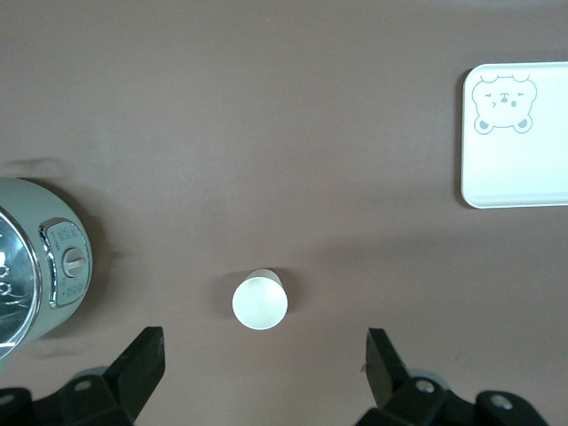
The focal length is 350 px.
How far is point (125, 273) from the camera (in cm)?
55.7
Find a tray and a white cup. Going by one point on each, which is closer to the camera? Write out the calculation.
Tray: at (516, 102), depth ≈ 53.7 cm
White cup: at (259, 299), depth ≈ 48.2 cm
Compare the depths: 48.2 < 53.7
Closer to the camera: white cup
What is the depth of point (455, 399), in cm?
10.6
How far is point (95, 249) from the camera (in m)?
0.552
